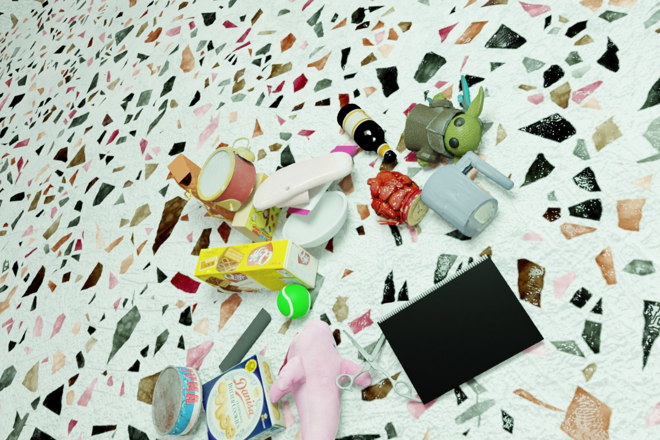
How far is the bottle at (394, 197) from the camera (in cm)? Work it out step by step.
Edges: (371, 207), (428, 207)
True span ≈ 10.5 cm
Span in pixels = 428 - 371 = 57 px
Focal length ≈ 560 px
Distance from the camera = focal length · true span / span in pixels = 560 · 10.5 / 57 = 103.2 cm
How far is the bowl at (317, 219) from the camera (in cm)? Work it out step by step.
Edges: (283, 236), (345, 196)
True span ≈ 14.8 cm
Span in pixels = √((345 - 283)² + (236 - 196)²) = 74 px
Distance from the camera = focal length · true span / span in pixels = 560 · 14.8 / 74 = 112.0 cm
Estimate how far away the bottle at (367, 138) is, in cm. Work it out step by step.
Edges: (341, 107), (396, 163)
True span ≈ 16.1 cm
Span in pixels = √((396 - 341)² + (163 - 107)²) = 78 px
Distance from the camera = focal length · true span / span in pixels = 560 · 16.1 / 78 = 115.6 cm
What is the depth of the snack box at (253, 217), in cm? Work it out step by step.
Edges: (267, 175), (237, 230)
True span ≈ 13.5 cm
Span in pixels = √((267 - 237)² + (230 - 175)²) = 63 px
Distance from the camera = focal length · true span / span in pixels = 560 · 13.5 / 63 = 120.0 cm
